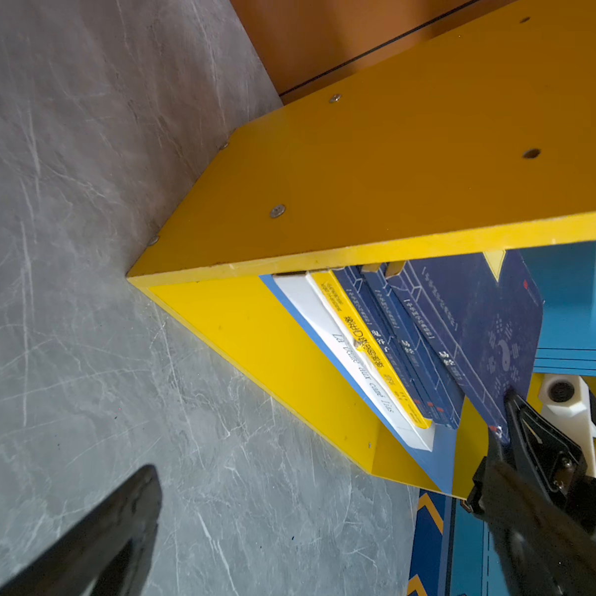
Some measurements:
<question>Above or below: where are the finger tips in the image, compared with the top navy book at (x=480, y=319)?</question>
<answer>below</answer>
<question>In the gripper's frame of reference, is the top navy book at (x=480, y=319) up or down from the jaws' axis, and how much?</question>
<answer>down 26 mm</answer>
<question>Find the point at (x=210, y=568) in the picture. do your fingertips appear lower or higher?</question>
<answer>higher</answer>
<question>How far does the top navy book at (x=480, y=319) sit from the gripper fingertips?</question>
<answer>166 mm</answer>
